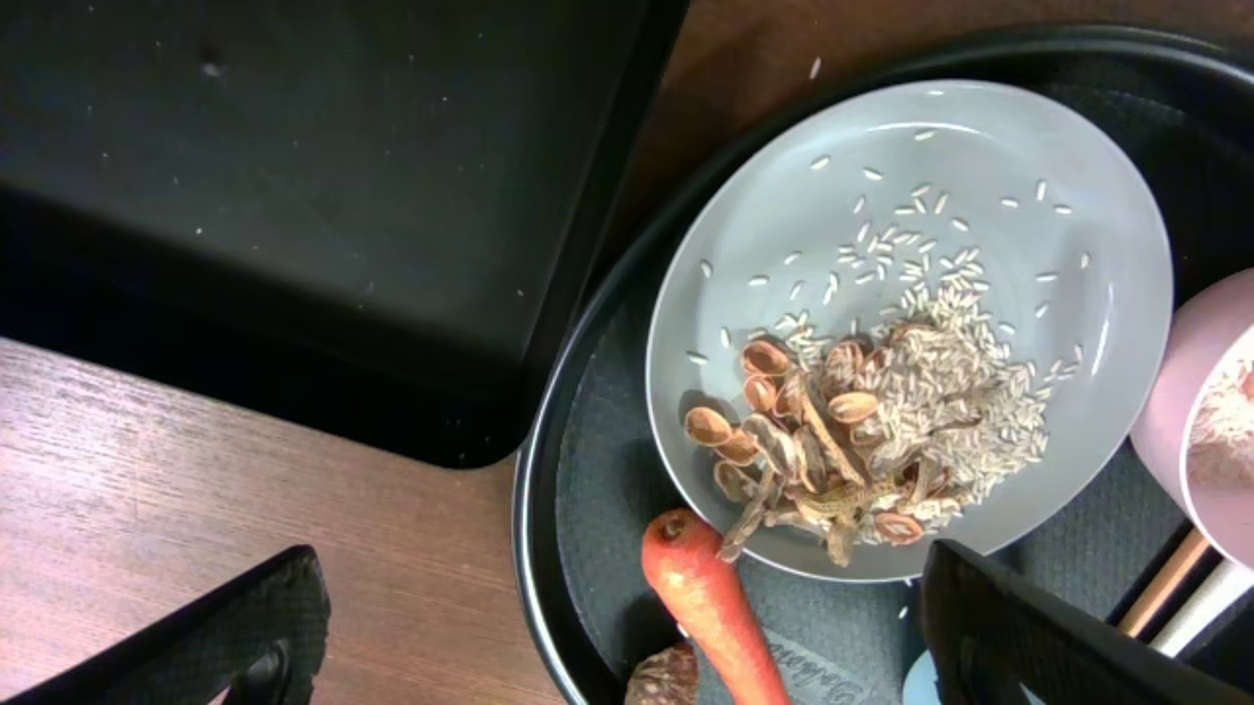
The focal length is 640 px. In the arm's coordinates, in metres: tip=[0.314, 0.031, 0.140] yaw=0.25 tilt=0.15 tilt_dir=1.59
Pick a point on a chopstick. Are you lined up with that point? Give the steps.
Chopstick: pixel (1190, 551)
Going straight down, the gripper lands at: (612, 329)
Gap right in the picture ≈ 0.253 m
Gap up in the picture ≈ -0.103 m
Picture right, in the arm's axes = (cos(yaw), sin(yaw)) = (cos(0.25), sin(0.25)) = (0.969, 0.247)
Picture up, in the arm's axes = (-sin(yaw), cos(yaw)) = (-0.247, 0.969)
Move = gap right × picture right + gap up × picture up = 0.253 × (0.969, 0.247) + (-0.103) × (-0.247, 0.969) = (0.271, -0.037) m
New position = tip + move = (0.314, 0.031) + (0.271, -0.037) = (0.585, -0.006) m
Length of the move = √(0.271² + (-0.037)²) = 0.274 m
Lined up (within 0.02 m)? 0.274 ≥ 0.02, so no
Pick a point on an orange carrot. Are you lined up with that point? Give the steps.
Orange carrot: pixel (694, 580)
Going straight down, the gripper lands at: (612, 329)
Gap right in the picture ≈ 0.031 m
Gap up in the picture ≈ -0.096 m
Picture right, in the arm's axes = (cos(yaw), sin(yaw)) = (cos(0.25), sin(0.25)) = (0.969, 0.247)
Picture up, in the arm's axes = (-sin(yaw), cos(yaw)) = (-0.247, 0.969)
Move = gap right × picture right + gap up × picture up = 0.031 × (0.969, 0.247) + (-0.096) × (-0.247, 0.969) = (0.054, -0.085) m
New position = tip + move = (0.314, 0.031) + (0.054, -0.085) = (0.368, -0.054) m
Length of the move = √(0.054² + (-0.085)²) = 0.101 m
Lined up (within 0.02 m)? 0.101 ≥ 0.02, so no
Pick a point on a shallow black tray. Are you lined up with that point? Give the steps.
Shallow black tray: pixel (1160, 87)
Going straight down, the gripper lands at: (612, 329)
Gap right in the picture ≈ 0.181 m
Gap up in the picture ≈ 0.084 m
Picture right, in the arm's axes = (cos(yaw), sin(yaw)) = (cos(0.25), sin(0.25)) = (0.969, 0.247)
Picture up, in the arm's axes = (-sin(yaw), cos(yaw)) = (-0.247, 0.969)
Move = gap right × picture right + gap up × picture up = 0.181 × (0.969, 0.247) + 0.084 × (-0.247, 0.969) = (0.155, 0.126) m
New position = tip + move = (0.314, 0.031) + (0.155, 0.126) = (0.469, 0.157) m
Length of the move = √(0.155² + 0.126²) = 0.200 m
Lined up (within 0.02 m)? 0.200 ≥ 0.02, so no
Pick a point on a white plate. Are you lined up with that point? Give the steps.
White plate: pixel (972, 138)
Going straight down, the gripper lands at: (612, 329)
Gap right in the picture ≈ 0.121 m
Gap up in the picture ≈ 0.067 m
Picture right, in the arm's axes = (cos(yaw), sin(yaw)) = (cos(0.25), sin(0.25)) = (0.969, 0.247)
Picture up, in the arm's axes = (-sin(yaw), cos(yaw)) = (-0.247, 0.969)
Move = gap right × picture right + gap up × picture up = 0.121 × (0.969, 0.247) + 0.067 × (-0.247, 0.969) = (0.101, 0.095) m
New position = tip + move = (0.314, 0.031) + (0.101, 0.095) = (0.415, 0.126) m
Length of the move = √(0.101² + 0.095²) = 0.139 m
Lined up (within 0.02 m)? 0.139 ≥ 0.02, so no
